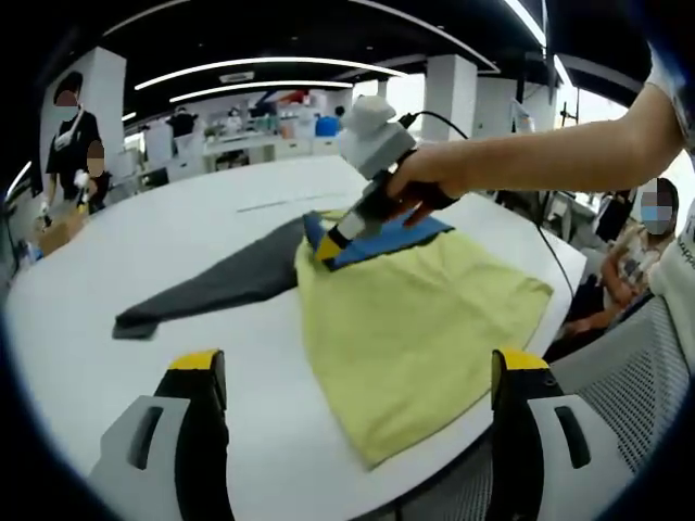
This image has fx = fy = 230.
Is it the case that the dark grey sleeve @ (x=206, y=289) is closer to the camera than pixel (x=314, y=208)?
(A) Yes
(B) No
A
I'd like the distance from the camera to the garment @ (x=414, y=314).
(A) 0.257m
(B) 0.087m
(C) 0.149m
A
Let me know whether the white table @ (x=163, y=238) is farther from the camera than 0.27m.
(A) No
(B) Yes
B
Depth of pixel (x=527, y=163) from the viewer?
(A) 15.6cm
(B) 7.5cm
A
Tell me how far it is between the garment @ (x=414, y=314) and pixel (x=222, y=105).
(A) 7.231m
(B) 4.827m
A
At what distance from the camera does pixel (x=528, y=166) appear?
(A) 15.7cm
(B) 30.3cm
A
